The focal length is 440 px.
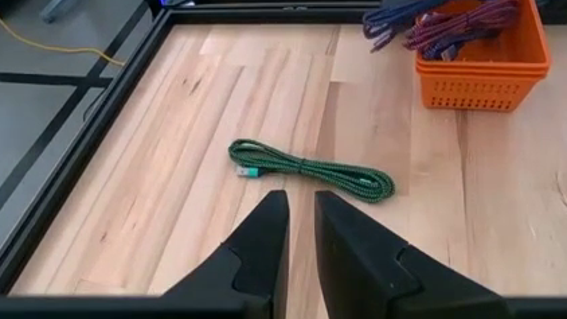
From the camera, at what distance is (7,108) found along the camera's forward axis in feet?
6.74

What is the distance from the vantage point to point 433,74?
41.5cm

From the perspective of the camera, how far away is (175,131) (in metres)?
0.49

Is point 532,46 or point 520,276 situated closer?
point 520,276

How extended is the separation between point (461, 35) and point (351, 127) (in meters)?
0.14

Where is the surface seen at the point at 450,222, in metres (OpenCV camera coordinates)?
(0.143, 0.054, 0.381)

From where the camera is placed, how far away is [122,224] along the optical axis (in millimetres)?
420

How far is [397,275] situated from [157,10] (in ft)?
4.35

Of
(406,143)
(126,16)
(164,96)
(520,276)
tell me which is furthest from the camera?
(126,16)

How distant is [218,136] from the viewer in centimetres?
47.9

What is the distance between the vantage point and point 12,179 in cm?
174.1

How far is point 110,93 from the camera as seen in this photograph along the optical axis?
52.9 centimetres

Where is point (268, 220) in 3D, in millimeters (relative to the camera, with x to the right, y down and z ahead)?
(-3, 12, 88)

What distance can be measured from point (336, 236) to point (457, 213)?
0.33 meters

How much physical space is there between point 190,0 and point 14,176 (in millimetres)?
1509

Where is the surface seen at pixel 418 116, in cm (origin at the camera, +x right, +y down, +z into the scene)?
(14.1, -4.6, 46.1)

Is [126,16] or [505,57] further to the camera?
[126,16]

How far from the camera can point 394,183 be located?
412 millimetres

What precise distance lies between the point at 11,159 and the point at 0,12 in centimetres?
148.6

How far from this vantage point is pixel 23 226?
41.4 cm

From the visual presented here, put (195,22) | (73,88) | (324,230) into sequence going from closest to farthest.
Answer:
(324,230), (195,22), (73,88)

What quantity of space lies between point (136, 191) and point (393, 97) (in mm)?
293

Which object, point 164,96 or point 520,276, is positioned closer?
point 520,276
